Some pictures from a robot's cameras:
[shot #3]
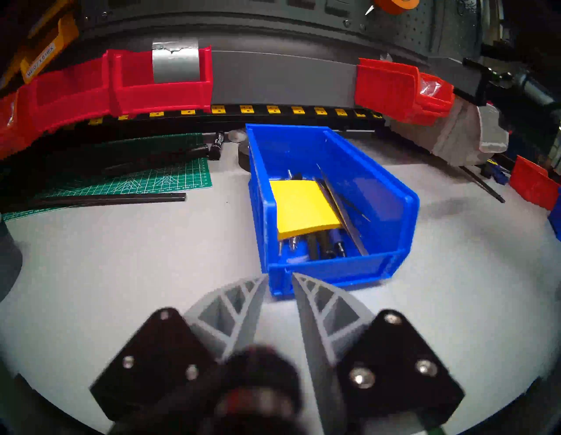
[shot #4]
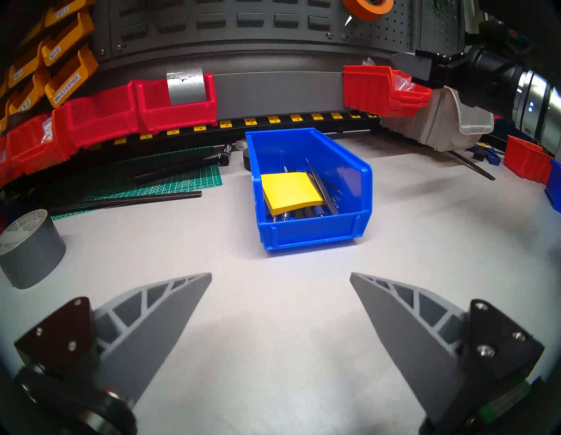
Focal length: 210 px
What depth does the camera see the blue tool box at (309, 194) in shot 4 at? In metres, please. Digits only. 0.251
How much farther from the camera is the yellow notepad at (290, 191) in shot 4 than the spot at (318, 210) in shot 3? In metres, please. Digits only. 0.050
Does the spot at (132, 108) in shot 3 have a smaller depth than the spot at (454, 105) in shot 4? yes
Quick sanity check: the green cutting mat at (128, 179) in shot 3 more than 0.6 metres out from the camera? no
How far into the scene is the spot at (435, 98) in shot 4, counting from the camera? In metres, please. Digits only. 0.348
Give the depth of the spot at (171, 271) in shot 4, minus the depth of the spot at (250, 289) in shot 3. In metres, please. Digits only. 0.084
